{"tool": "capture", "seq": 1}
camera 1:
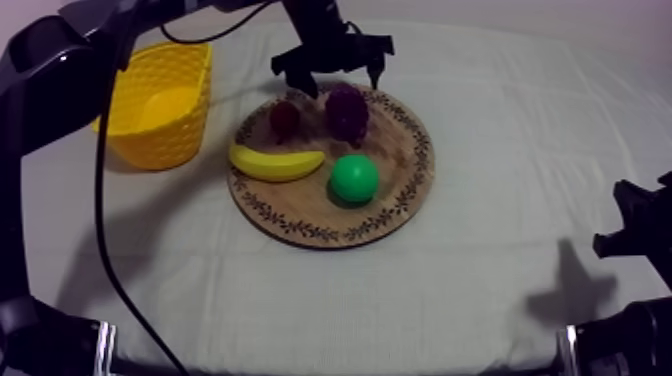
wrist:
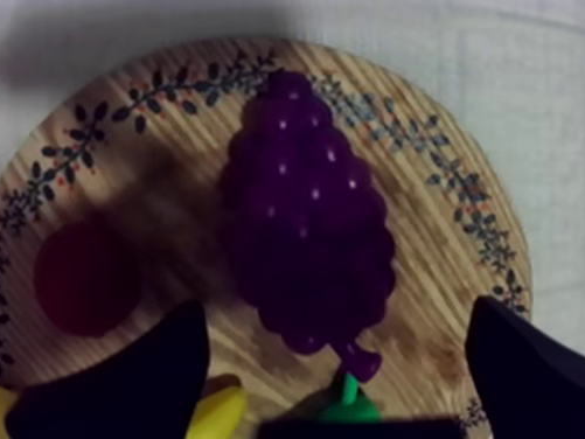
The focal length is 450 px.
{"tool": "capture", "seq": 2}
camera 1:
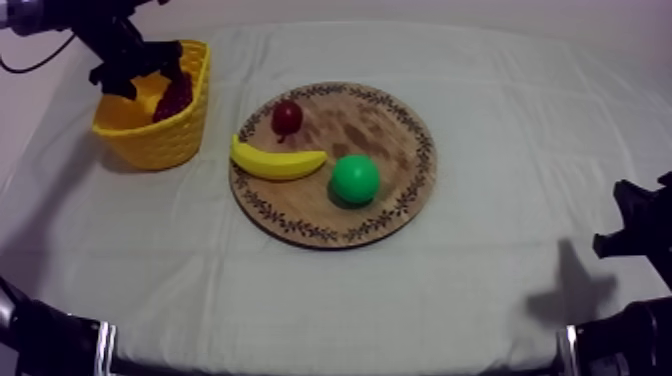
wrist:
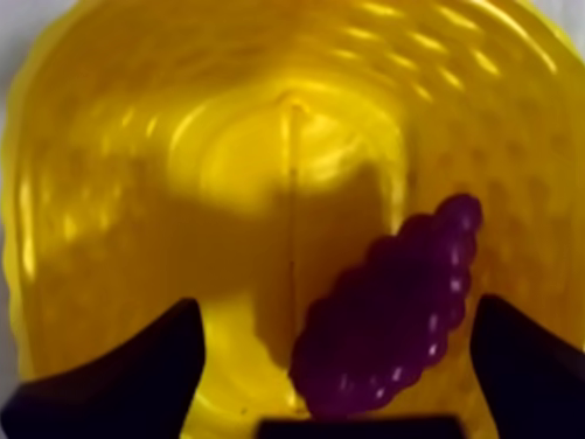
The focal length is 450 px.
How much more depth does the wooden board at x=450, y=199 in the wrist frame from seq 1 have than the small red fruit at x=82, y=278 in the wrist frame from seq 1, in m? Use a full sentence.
The wooden board at x=450, y=199 in the wrist frame from seq 1 is more remote from the camera than the small red fruit at x=82, y=278 in the wrist frame from seq 1 by 0.057m.
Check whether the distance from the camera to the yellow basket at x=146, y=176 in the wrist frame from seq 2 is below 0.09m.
Nope
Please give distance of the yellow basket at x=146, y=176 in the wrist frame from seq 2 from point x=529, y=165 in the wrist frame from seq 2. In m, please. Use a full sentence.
Point x=529, y=165 in the wrist frame from seq 2 lies at a distance from the yellow basket at x=146, y=176 in the wrist frame from seq 2 of about 0.171m.
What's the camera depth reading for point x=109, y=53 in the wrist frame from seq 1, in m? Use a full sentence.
Relative to the camera, point x=109, y=53 in the wrist frame from seq 1 sits at a depth of 0.195m.
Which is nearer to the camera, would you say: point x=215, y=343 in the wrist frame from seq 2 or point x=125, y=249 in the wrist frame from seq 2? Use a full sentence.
Of the two, point x=215, y=343 in the wrist frame from seq 2 and point x=125, y=249 in the wrist frame from seq 2, the one nearest the camera is point x=125, y=249 in the wrist frame from seq 2.
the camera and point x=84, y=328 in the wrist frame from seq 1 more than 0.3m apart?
Nope
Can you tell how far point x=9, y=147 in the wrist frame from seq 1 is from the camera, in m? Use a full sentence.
The distance from the camera to point x=9, y=147 in the wrist frame from seq 1 is 0.193m.
